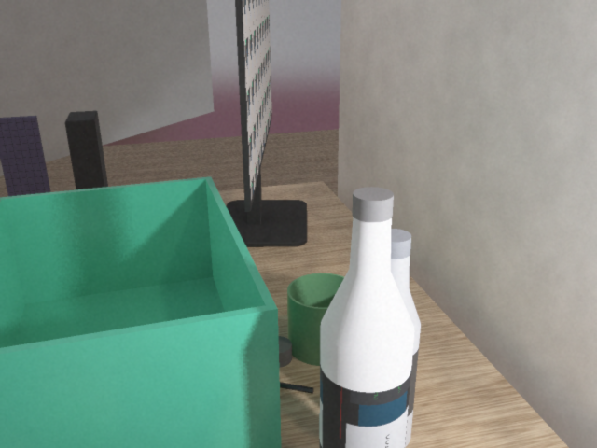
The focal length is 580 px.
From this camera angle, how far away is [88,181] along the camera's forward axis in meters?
2.256

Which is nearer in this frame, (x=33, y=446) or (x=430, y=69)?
(x=33, y=446)

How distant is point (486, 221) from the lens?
779 mm

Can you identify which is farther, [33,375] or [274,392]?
[274,392]

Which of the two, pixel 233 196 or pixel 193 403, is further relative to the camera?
pixel 233 196

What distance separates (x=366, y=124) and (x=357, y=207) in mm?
785

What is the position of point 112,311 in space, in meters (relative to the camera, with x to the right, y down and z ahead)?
(-0.271, 0.127, 0.843)

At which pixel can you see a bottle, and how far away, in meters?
(367, 340), 0.438 meters

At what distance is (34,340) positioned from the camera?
2.548 feet

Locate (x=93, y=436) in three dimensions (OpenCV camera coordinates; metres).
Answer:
(-0.185, 0.192, 0.523)

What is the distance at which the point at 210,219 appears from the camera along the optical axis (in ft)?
2.874

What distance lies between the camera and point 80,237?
84.9cm

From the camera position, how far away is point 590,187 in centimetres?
58.4

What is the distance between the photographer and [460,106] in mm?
813

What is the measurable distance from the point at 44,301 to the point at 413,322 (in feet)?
1.932

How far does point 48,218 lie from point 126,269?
0.136m

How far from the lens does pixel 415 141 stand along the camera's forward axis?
3.162ft

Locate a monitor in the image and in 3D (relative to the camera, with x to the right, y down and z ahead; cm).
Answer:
[275,214], at (-4.6, -2.0, 116.4)

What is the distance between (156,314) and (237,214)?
1.223 feet
